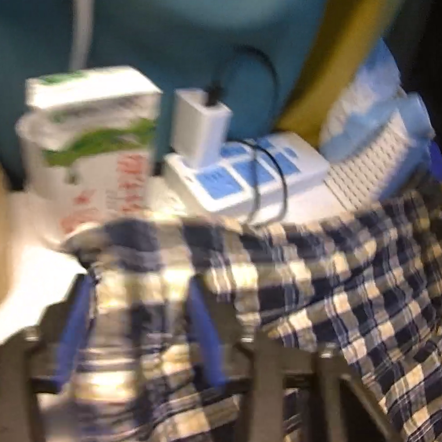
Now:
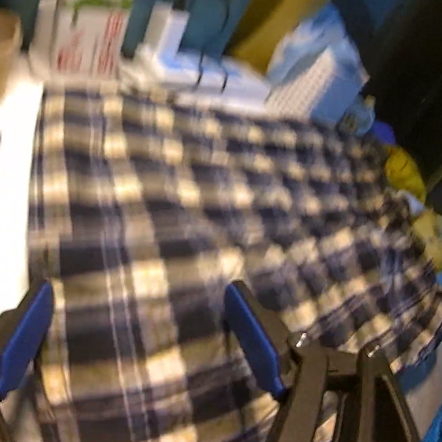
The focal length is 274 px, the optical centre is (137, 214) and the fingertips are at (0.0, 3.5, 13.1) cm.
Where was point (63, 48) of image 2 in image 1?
[67, 210]
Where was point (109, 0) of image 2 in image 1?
[115, 130]
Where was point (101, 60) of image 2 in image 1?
[122, 207]
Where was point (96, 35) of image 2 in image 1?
[107, 181]
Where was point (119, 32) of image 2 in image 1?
[139, 167]
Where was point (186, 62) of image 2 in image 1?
[235, 172]
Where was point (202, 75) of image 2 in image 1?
[258, 185]
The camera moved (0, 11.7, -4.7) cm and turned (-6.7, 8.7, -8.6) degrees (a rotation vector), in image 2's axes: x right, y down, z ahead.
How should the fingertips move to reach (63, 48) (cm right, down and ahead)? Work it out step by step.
Same point in image 1: (67, 210)
Lens distortion: too large to triangulate
Depth: about 20.3 cm
Right of the camera: about -6.5 cm
Down from the camera: about -14.7 cm
From the fingertips = (right, down, depth) - fingertips = (-6.5, -14.7, 20.3) - (0.0, 3.5, 13.1) = (-6.5, -18.2, 7.2) cm
If I closed now, would that point be between the fingertips? no
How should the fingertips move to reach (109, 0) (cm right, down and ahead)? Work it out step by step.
Same point in image 1: (115, 130)
Lens distortion: too large to triangulate
Depth: about 17.6 cm
Right of the camera: about -2.3 cm
Down from the camera: about -17.8 cm
From the fingertips = (right, down, depth) - fingertips = (-2.3, -17.8, 17.6) - (0.0, 3.5, 13.1) = (-2.3, -21.3, 4.5) cm
If I closed now, would that point be between the fingertips? no
